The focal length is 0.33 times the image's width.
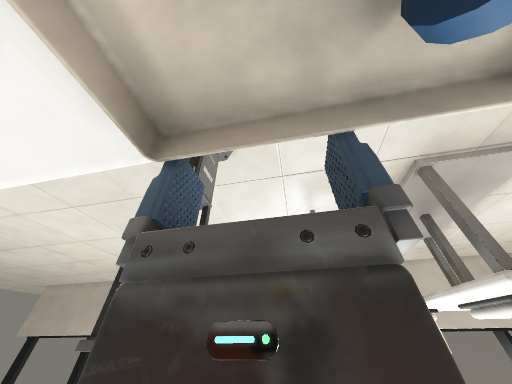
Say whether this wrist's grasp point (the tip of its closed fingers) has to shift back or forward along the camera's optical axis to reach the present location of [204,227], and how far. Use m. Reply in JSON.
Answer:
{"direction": "back", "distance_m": 0.057}

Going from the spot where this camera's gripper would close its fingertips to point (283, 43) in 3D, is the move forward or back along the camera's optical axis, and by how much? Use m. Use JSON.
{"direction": "back", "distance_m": 0.039}

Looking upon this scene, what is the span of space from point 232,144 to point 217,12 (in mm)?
58

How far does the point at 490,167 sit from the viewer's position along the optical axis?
3.877 ft

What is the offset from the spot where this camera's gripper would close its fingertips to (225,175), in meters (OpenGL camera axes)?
(-0.215, 0.093, -1.154)

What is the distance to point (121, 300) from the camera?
0.199ft

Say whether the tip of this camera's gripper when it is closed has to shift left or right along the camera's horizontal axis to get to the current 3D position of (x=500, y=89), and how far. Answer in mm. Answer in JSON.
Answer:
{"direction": "right", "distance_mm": 124}

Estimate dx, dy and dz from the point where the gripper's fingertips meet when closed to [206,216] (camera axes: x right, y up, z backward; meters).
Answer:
(-0.196, -0.120, -0.594)

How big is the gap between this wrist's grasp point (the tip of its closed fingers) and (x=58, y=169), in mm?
175

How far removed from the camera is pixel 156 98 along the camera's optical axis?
110mm

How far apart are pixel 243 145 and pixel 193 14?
6.1 cm

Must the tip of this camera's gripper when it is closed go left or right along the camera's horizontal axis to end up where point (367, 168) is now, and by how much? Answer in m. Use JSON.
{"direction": "right", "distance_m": 0.049}

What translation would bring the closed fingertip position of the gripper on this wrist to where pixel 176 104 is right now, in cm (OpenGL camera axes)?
(-5.0, 3.1, 1.6)

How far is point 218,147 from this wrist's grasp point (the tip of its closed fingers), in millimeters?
31

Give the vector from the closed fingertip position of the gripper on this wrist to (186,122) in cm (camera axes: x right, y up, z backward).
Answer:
(-4.7, 2.4, 0.7)

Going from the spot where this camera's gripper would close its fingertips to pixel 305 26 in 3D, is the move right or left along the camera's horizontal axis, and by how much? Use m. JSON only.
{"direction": "right", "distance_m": 0.023}

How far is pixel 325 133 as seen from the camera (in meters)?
0.10

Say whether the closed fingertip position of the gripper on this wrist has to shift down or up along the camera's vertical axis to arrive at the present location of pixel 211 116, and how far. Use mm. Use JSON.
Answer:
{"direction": "up", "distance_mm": 27}

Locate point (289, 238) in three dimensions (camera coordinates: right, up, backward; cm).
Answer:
(1.1, -1.6, -6.3)

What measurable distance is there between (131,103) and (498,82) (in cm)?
19.9
